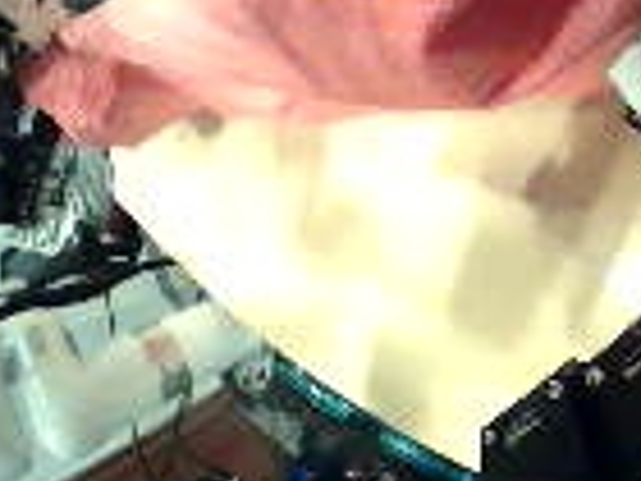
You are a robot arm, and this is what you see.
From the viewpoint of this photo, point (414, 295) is twenty-seven centimetres away.
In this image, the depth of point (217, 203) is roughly forty-two centimetres.
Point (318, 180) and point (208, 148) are eighteen centimetres apart.
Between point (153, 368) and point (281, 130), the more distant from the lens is point (153, 368).
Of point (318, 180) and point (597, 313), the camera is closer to point (597, 313).
